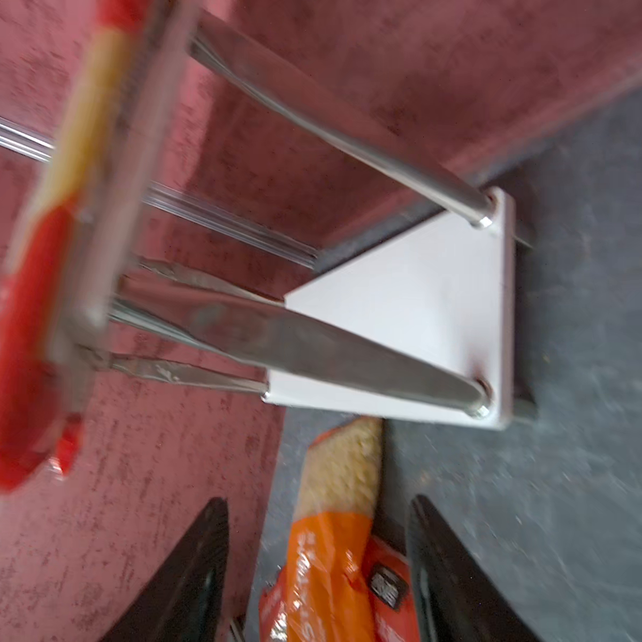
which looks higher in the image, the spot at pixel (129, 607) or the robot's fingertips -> In the image, the robot's fingertips appear higher than the spot at pixel (129, 607).
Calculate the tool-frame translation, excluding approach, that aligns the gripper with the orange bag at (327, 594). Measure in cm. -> It's 1.9 cm to the right and 33.1 cm down.
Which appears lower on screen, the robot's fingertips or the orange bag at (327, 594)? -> In the camera image, the orange bag at (327, 594) appears lower than the robot's fingertips.
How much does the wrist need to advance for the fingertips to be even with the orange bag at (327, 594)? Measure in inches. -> Around 6.0 in to go.
